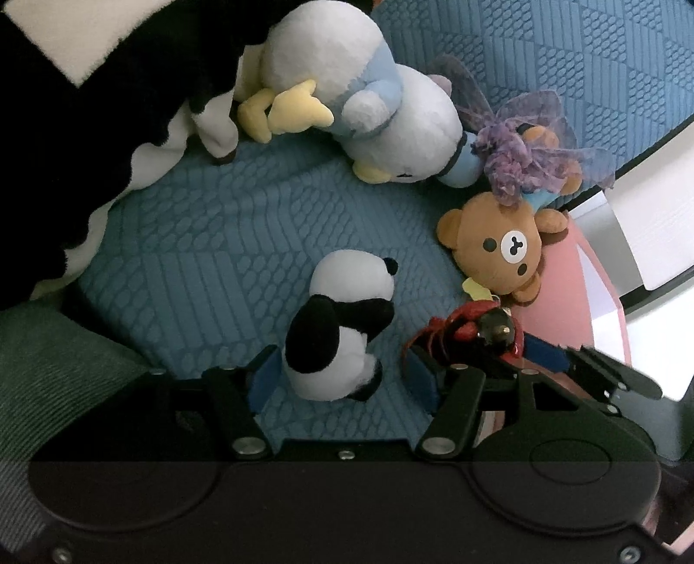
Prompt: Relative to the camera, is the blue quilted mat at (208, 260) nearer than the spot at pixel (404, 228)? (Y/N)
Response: Y.

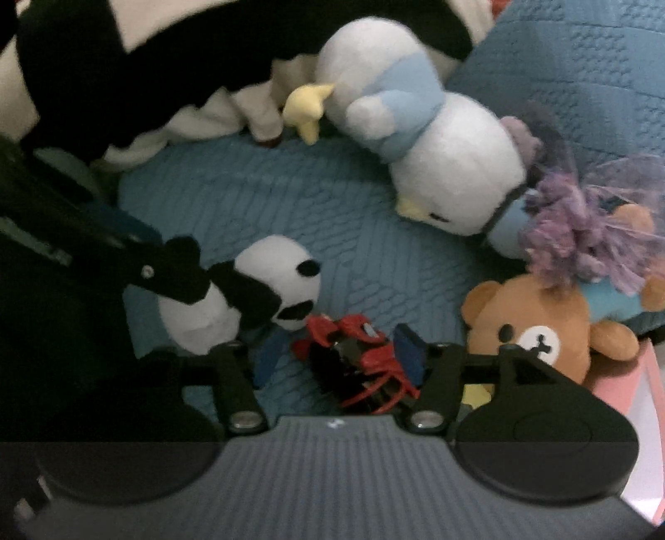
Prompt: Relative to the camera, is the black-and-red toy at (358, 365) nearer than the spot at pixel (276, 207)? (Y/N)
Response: Y.

